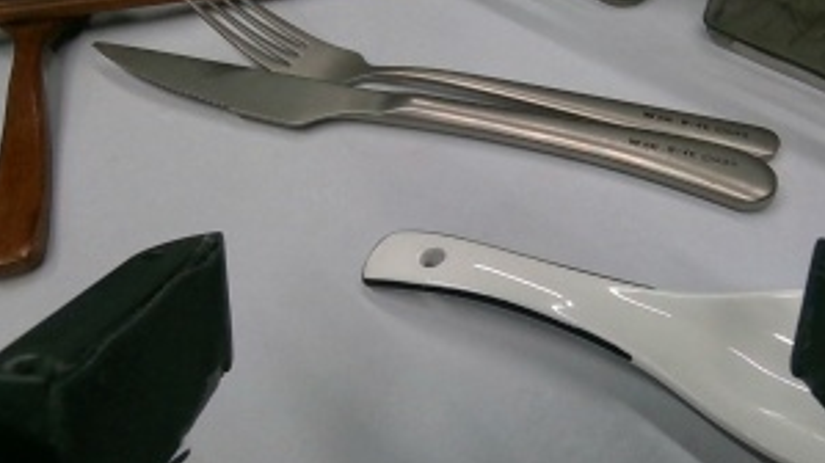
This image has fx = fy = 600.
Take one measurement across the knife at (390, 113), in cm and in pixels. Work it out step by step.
Physical size ≈ 21.5 cm
Edges: (119, 64), (776, 185)
Apparent size = √((776 − 119)² + (185 − 64)²) = 668 px
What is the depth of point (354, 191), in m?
0.171
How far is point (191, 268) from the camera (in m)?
0.072
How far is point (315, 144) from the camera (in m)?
0.185
